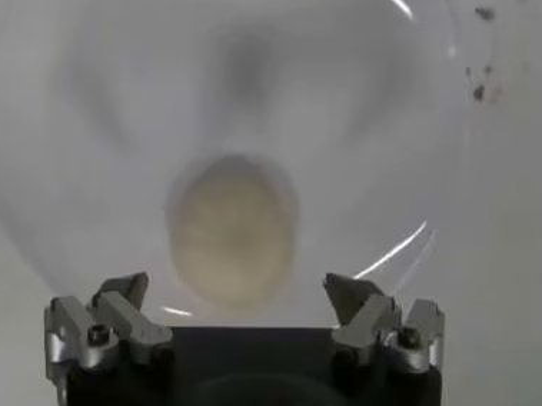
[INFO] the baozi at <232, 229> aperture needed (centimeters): 9.3
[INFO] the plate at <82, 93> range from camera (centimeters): 30.7
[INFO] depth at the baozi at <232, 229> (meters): 0.325
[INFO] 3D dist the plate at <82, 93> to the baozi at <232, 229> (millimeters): 134
